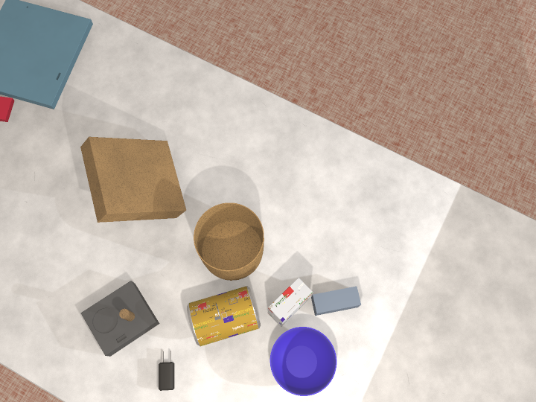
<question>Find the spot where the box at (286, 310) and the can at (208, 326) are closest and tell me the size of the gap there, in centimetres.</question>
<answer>1.8 centimeters.</answer>
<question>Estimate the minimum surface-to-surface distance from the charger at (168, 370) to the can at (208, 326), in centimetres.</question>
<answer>4.8 centimeters.</answer>
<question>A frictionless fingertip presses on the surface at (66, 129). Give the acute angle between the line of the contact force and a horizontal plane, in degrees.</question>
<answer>90 deg.</answer>
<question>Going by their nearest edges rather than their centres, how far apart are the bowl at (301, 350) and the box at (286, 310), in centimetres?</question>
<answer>1.3 centimeters.</answer>
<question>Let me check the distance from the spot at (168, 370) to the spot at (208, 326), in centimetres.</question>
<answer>11.0 centimeters.</answer>
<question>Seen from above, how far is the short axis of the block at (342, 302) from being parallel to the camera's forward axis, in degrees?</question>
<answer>11 deg.</answer>
